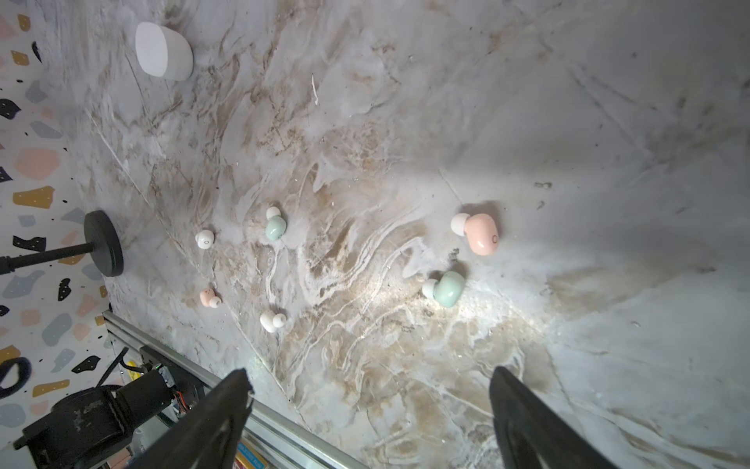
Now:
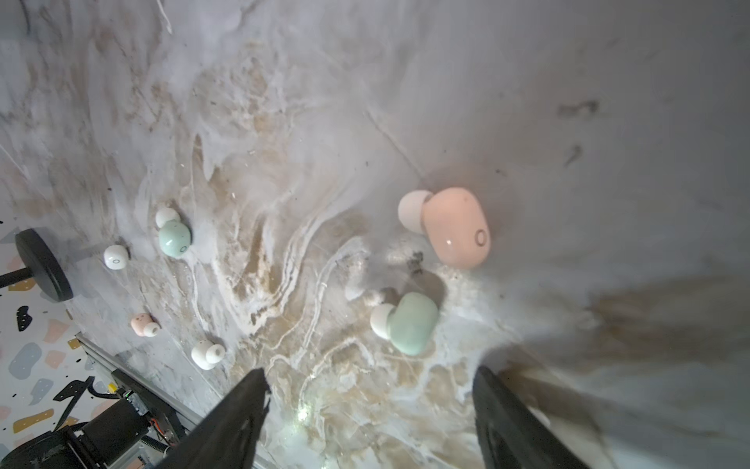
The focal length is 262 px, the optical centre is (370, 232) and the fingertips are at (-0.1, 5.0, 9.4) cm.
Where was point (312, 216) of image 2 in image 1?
[390, 222]
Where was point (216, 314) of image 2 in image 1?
[287, 288]
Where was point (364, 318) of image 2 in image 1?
[414, 290]
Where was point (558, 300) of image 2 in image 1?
[531, 278]
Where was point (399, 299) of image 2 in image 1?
[440, 277]
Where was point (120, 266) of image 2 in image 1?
[207, 247]
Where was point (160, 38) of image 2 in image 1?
[307, 105]
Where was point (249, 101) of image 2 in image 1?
[362, 151]
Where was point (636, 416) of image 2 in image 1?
[569, 346]
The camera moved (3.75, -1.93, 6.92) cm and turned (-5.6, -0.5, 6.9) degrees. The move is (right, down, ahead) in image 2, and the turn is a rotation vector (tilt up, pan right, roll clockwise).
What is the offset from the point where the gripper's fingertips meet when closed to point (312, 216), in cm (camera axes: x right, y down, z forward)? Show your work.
Match in image 1: (390, 222)
Lens distortion: small
With the camera's turn undone = (390, 222) rotated by (5.6, 0.5, -6.9) degrees = (390, 194)
Shift in x = 390 - 312 = 78 px
Pixels from centre = 390 - 370 = 20 px
Depth = (focal length * move right - pixels from centre * move ahead) / shift = (262 * 3.75 - 20 * 6.92) / 78 = (982.5 - 138.4) / 78 = 844.1 / 78 = 10.8 cm
Right of the camera = (x - centre x) * depth / focal length = (312 - 370) * 10.8 / 262 = -2.4 cm
Down from the camera = (y - centre y) * depth / focal length = (216 - 232) * 10.8 / 262 = -0.7 cm
From the fingertips = (right, down, depth) - fingertips = (-2.4, -0.7, 10.8) - (-0.1, 5.0, 9.4) = (-2.3, -5.7, 1.4) cm
Is that point where the fingertips would close? no
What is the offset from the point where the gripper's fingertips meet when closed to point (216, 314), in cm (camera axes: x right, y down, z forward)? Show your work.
Match in image 1: (287, 288)
Lens distortion: small
With the camera's turn undone = (287, 288) rotated by (5.6, 0.5, -6.9) degrees = (297, 271)
Shift in x = 297 - 216 = 81 px
Pixels from centre = 297 - 370 = -73 px
Depth = (focal length * move right - pixels from centre * move ahead) / shift = (262 * 3.75 - (-73) * 6.92) / 81 = (982.5 - (-505.16)) / 81 = 1487.66 / 81 = 18.4 cm
Right of the camera: about -10.8 cm
Down from the camera: about 5.4 cm
From the fingertips = (right, down, depth) - fingertips = (-10.8, 5.4, 18.4) - (-0.1, 5.0, 9.4) = (-10.7, 0.4, 9.0) cm
Is that point where the fingertips would close? no
